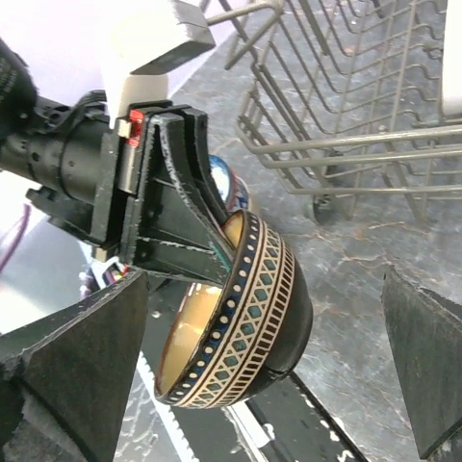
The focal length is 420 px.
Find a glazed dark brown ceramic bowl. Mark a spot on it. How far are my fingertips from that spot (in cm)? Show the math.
Where the fingertips would meet: at (264, 279), depth ≈ 15.0 cm
Glazed dark brown ceramic bowl: at (242, 327), depth ≈ 18.2 cm
Ahead = object depth − fingertip depth = 18.2 − 15.0 = 3.2 cm
Right of the fingertips ≈ -1.0 cm
Down from the fingertips ≈ 2.5 cm
Distance = √(ahead² + right² + down²) = √(3.2² + (-1.0)² + 2.5²) = 4.2 cm
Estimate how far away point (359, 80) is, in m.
0.52
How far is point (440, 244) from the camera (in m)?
0.37
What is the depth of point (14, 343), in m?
0.08
